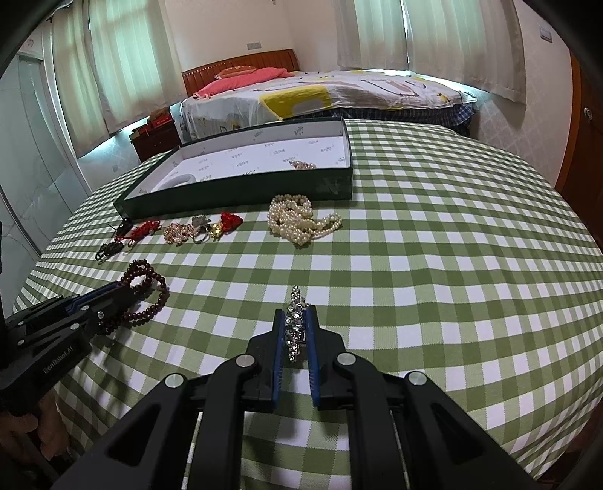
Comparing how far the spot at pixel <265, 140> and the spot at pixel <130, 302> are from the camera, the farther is the spot at pixel <265, 140>.
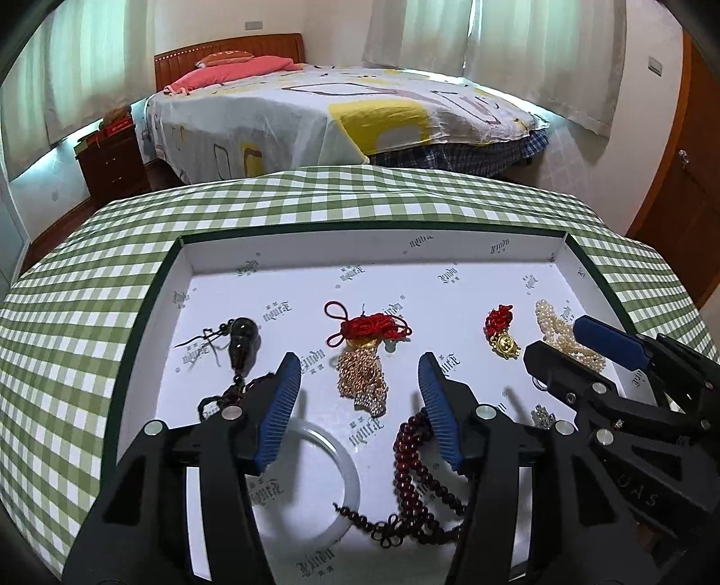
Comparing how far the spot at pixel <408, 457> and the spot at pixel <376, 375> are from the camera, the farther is the spot at pixel <376, 375>.
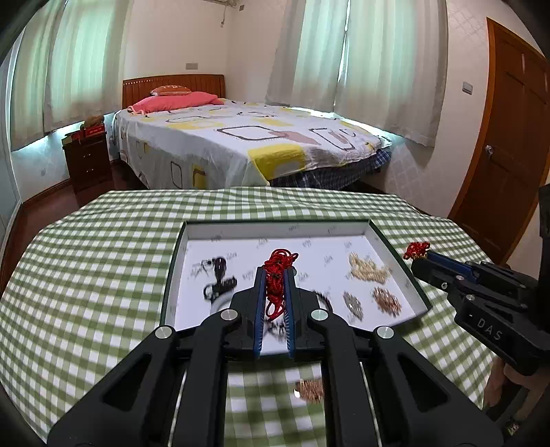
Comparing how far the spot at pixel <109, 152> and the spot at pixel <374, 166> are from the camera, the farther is the spot at pixel <109, 152>.
